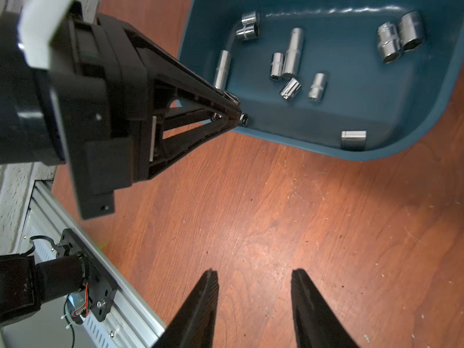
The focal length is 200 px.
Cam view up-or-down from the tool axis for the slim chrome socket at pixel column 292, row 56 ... up
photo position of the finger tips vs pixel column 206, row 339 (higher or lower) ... higher
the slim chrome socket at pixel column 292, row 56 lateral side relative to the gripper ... right
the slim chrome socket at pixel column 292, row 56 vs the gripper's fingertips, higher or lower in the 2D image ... higher
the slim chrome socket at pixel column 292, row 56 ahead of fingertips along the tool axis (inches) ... 7.2
